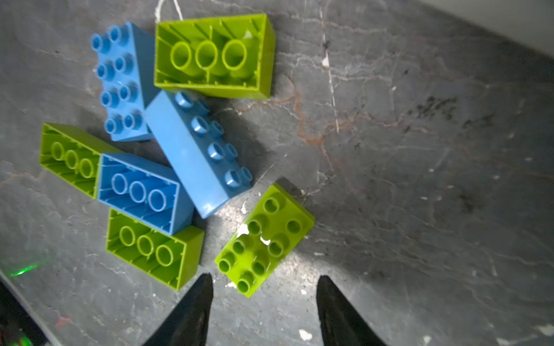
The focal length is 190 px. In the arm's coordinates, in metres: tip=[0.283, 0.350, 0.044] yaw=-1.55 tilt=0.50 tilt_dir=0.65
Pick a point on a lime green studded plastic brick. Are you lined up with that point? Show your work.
Lime green studded plastic brick: pixel (278, 224)
Going straight down, the gripper lands at: (273, 264)
Error right in the image ≈ 0.002 m
Error up in the image ≈ 0.022 m
Image right, in the arm's axes = (cos(yaw), sin(yaw)) = (cos(-1.55), sin(-1.55)) = (0.021, -1.000)
Image up, in the arm's axes = (-sin(yaw), cos(yaw)) = (1.000, 0.021)
Move = error right · image right + error up · image up = 0.002 · (0.021, -1.000) + 0.022 · (1.000, 0.021) = (0.022, -0.002) m
New position = tip + move = (0.283, 0.350) + (0.022, -0.002) = (0.305, 0.348) m
Length of the move = √(0.022² + (-0.002)²) = 0.022 m
Lined up (within 0.02 m)? 0.022 ≥ 0.02, so no
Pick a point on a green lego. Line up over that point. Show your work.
Green lego: pixel (166, 256)
Going straight down, the gripper lands at: (273, 264)
Error right in the image ≈ -0.070 m
Error up in the image ≈ -0.003 m
Image right, in the arm's axes = (cos(yaw), sin(yaw)) = (cos(-1.55), sin(-1.55)) = (0.021, -1.000)
Image up, in the arm's axes = (-sin(yaw), cos(yaw)) = (1.000, 0.021)
Move = error right · image right + error up · image up = -0.070 · (0.021, -1.000) + (-0.003) · (1.000, 0.021) = (-0.004, 0.070) m
New position = tip + move = (0.283, 0.350) + (-0.004, 0.070) = (0.279, 0.420) m
Length of the move = √((-0.004)² + 0.070²) = 0.070 m
Lined up to begin with (within 0.02 m)? 0.070 ≥ 0.02, so no
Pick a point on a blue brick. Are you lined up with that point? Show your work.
Blue brick: pixel (200, 156)
Going straight down, the gripper lands at: (273, 264)
Error right in the image ≈ -0.032 m
Error up in the image ≈ 0.058 m
Image right, in the arm's axes = (cos(yaw), sin(yaw)) = (cos(-1.55), sin(-1.55)) = (0.021, -1.000)
Image up, in the arm's axes = (-sin(yaw), cos(yaw)) = (1.000, 0.021)
Move = error right · image right + error up · image up = -0.032 · (0.021, -1.000) + 0.058 · (1.000, 0.021) = (0.057, 0.033) m
New position = tip + move = (0.283, 0.350) + (0.057, 0.033) = (0.340, 0.383) m
Length of the move = √(0.057² + 0.033²) = 0.066 m
Lined up (within 0.02 m)? 0.066 ≥ 0.02, so no
